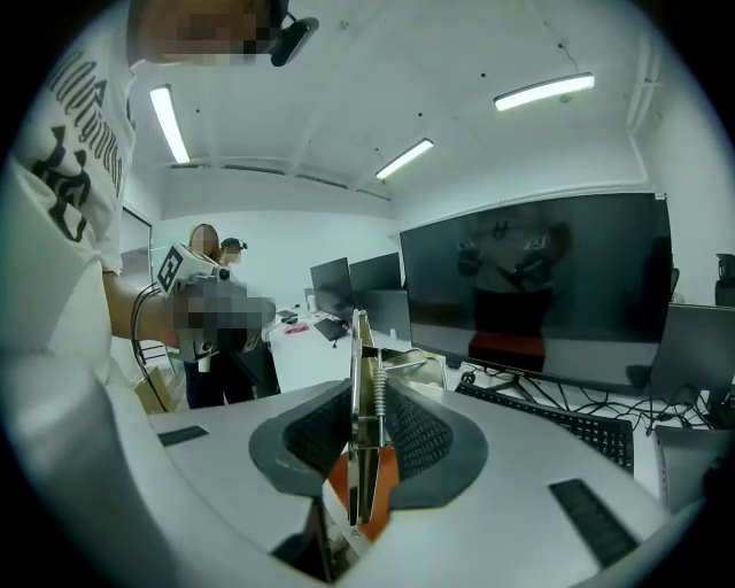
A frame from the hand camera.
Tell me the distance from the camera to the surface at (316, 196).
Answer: 3.45 m
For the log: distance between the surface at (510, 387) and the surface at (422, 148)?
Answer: 2.88 m
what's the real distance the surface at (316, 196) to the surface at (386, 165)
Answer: 1.73 m
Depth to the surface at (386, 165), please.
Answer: 2.51 m
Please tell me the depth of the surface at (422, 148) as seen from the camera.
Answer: 2.00 m
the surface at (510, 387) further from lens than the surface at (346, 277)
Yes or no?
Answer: no
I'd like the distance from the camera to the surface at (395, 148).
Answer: 2.70 m
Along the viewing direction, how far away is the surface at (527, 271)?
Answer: 0.27 m
